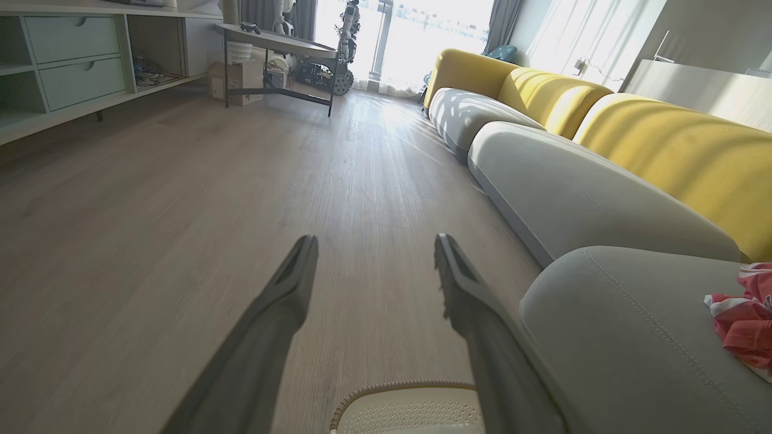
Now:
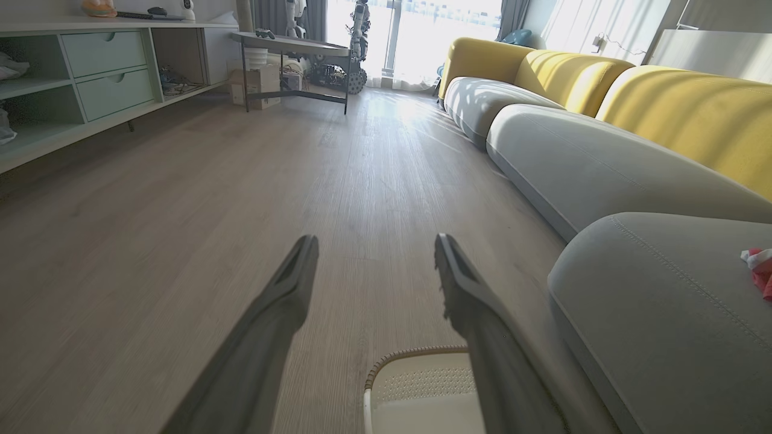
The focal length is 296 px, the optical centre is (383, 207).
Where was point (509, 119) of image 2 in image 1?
[491, 136]
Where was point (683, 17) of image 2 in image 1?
[660, 48]
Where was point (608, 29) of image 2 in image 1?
[590, 53]
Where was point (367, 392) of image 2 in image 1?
[332, 428]
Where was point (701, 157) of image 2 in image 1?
[669, 188]
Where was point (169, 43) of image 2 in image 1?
[146, 31]
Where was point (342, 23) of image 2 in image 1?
[331, 23]
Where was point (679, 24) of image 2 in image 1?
[656, 55]
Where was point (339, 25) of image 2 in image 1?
[328, 25]
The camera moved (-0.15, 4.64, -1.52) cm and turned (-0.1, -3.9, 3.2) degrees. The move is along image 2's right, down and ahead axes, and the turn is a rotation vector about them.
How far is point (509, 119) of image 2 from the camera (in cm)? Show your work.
Same point in image 1: (491, 136)
Lens distortion: small
With the camera's turn undone = (491, 136) rotated by (0.1, 3.9, -3.2) degrees = (510, 127)
Disparity in y = 127 - 119 = 8 px, too small to triangulate
Depth by eye: about 154.0 cm
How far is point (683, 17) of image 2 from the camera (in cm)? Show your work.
Same point in image 1: (660, 48)
Lens distortion: too large to triangulate
Depth by eye: about 160.7 cm
